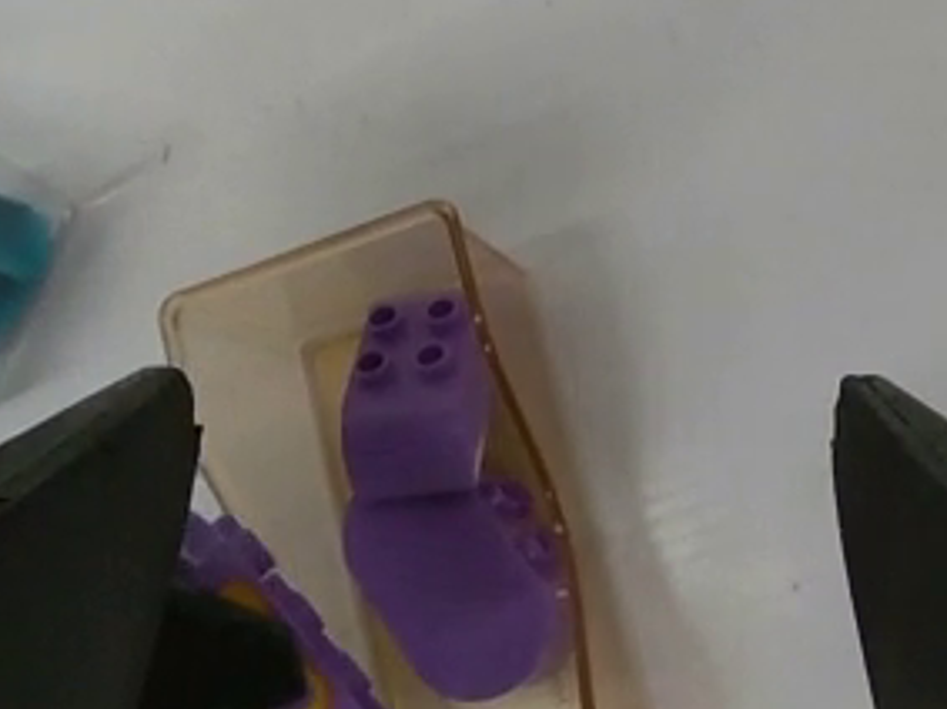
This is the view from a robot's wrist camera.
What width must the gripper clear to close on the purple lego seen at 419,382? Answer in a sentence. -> Width-wise, the purple lego seen at 419,382 comes in at 36 mm.
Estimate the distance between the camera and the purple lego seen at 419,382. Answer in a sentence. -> The range from the camera to the purple lego seen at 419,382 is 324 mm.
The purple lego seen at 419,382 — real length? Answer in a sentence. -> The estimate for the length of the purple lego seen at 419,382 is 52 mm.
